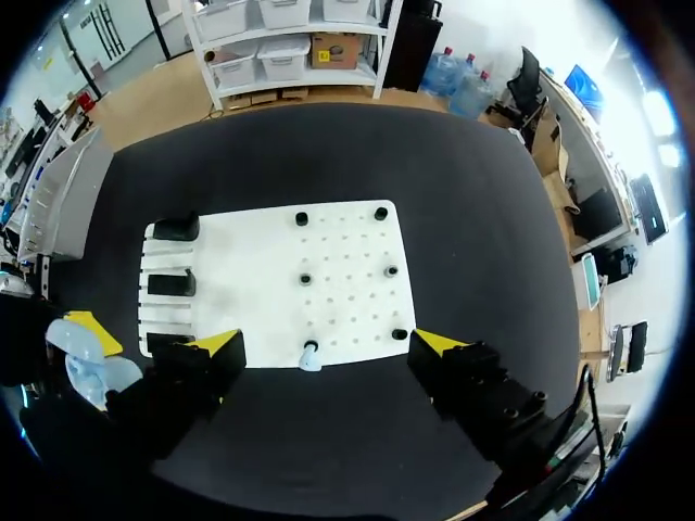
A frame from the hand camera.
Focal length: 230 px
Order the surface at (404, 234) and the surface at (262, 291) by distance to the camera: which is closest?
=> That would be the surface at (262, 291).
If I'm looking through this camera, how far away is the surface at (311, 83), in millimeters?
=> I'd say 1203 millimeters.
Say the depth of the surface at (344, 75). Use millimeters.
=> 1220 millimeters.
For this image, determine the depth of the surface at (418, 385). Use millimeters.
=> 189 millimeters.
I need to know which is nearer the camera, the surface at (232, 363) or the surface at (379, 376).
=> The surface at (232, 363) is in front.
